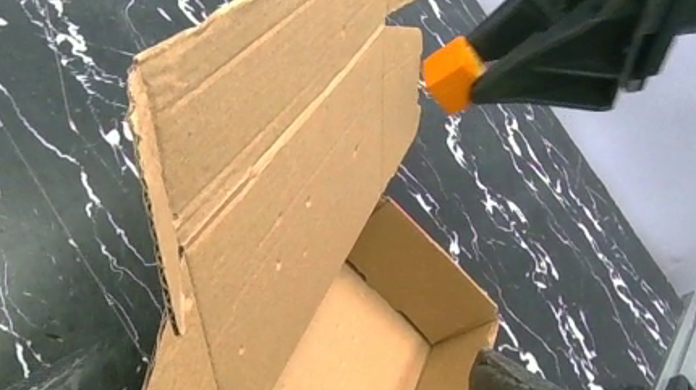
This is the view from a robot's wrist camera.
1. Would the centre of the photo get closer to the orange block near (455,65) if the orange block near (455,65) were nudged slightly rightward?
no
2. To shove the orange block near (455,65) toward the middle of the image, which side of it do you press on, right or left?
right
